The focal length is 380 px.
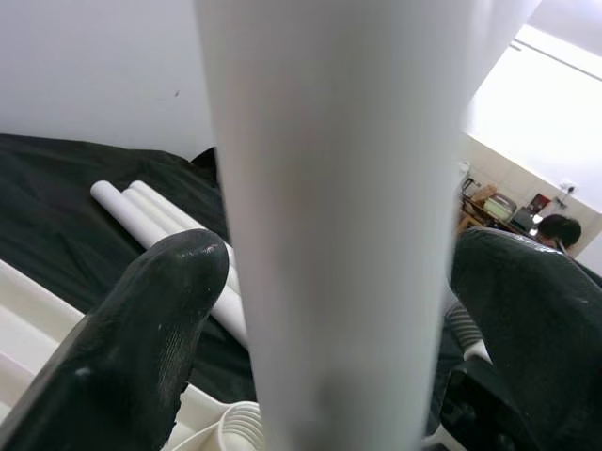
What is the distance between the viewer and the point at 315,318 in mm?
72

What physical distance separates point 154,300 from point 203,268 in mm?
15

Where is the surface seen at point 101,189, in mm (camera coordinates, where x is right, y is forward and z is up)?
(-244, 454, 42)

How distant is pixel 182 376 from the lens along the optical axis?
0.071 metres

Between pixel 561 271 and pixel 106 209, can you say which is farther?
pixel 106 209

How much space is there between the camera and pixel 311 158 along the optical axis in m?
0.062

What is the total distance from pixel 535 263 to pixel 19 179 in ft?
1.550

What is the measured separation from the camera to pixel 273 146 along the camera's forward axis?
6.3 cm

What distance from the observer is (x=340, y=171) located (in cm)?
6.2

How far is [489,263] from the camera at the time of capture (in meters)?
0.082

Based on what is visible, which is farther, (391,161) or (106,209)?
(106,209)

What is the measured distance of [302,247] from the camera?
6.7 cm

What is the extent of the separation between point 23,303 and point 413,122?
1.034 feet

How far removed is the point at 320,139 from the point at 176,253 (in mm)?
40

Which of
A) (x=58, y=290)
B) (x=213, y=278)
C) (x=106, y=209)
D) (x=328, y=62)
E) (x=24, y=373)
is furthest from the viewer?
(x=106, y=209)

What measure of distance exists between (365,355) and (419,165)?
3.9cm

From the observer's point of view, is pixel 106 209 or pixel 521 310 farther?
pixel 106 209

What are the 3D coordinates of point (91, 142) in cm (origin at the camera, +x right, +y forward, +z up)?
(-29.2, 51.8, 11.2)

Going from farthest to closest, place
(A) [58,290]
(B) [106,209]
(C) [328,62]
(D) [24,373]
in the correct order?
1. (B) [106,209]
2. (A) [58,290]
3. (D) [24,373]
4. (C) [328,62]

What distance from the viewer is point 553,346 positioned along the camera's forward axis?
65mm

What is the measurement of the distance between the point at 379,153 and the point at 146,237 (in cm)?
39.7

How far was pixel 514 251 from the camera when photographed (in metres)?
0.080

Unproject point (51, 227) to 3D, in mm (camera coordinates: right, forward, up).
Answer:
(-240, 358, -3)
